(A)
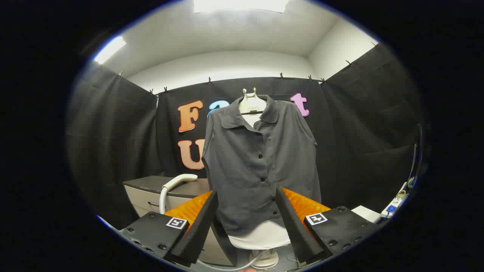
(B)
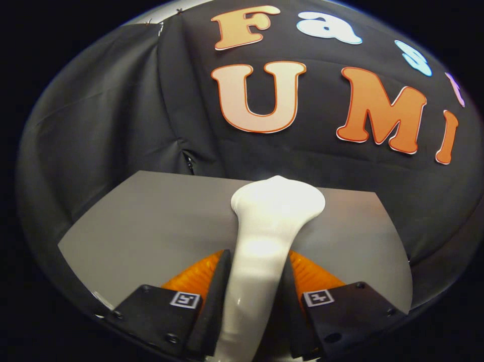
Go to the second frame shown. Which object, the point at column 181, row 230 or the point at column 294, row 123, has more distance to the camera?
The point at column 294, row 123.
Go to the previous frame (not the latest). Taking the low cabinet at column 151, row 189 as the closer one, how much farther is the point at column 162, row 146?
About 65.8 centimetres.
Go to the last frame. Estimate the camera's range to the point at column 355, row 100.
About 38.6 centimetres.
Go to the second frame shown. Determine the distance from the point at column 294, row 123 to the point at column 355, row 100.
About 24.9 centimetres.
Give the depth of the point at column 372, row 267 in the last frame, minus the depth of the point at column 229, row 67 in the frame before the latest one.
-154.7 centimetres.
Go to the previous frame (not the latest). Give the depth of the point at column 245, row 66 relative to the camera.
About 167.5 centimetres.
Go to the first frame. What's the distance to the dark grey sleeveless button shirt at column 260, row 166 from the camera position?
About 42.2 centimetres.
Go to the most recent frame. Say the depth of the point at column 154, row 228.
About 18.7 centimetres.
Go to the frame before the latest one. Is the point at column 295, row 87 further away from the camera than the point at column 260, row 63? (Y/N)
N.
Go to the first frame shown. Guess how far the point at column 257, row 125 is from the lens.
About 45.7 centimetres.
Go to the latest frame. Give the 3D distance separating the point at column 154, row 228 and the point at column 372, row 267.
About 26.3 centimetres.
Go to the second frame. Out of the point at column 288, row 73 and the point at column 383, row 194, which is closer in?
The point at column 288, row 73.
